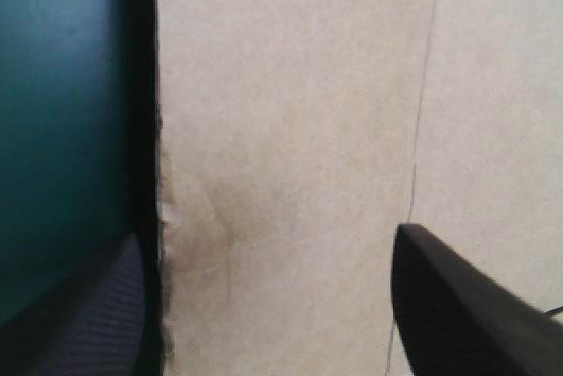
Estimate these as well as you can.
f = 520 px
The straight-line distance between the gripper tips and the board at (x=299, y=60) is 2.3 inches.
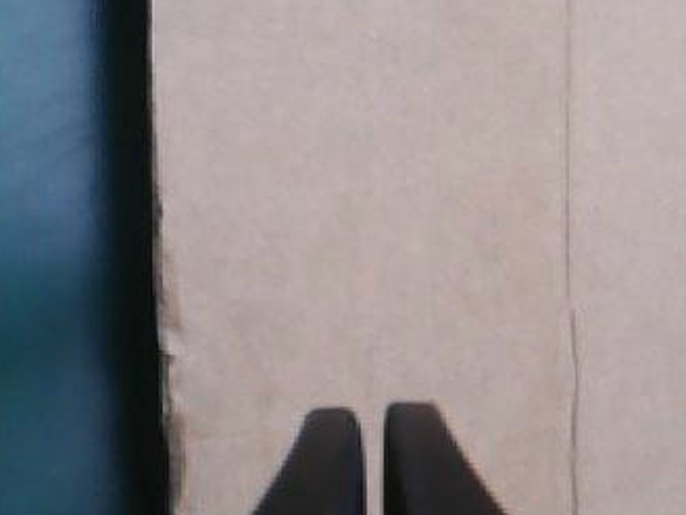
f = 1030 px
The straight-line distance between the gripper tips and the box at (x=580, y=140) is 5.2 inches.
